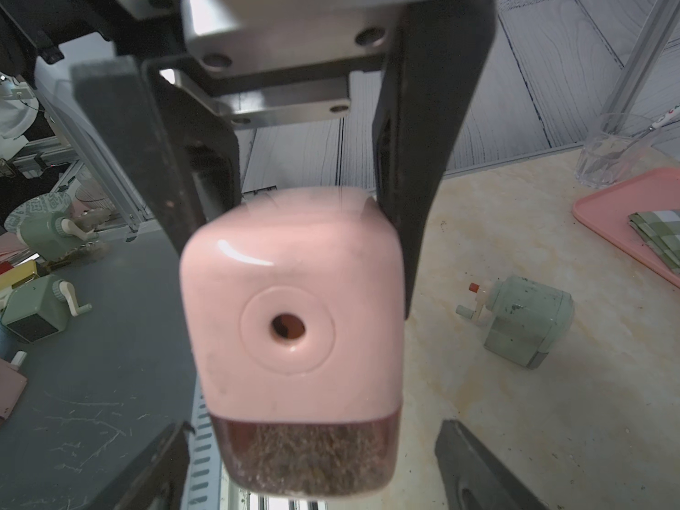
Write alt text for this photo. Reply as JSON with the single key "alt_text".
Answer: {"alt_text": "A robot gripper holds a pink pencil sharpener above a table, with green sharpeners and a pink tray nearby."}
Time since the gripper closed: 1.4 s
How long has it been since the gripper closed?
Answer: It has been 1.4 seconds since the gripper closed.
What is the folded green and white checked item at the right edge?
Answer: It is a folded checked cloth.
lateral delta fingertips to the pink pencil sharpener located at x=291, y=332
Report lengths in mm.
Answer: Left by 7 millimetres.
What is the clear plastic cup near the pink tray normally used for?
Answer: It is normally used for holding drinks.
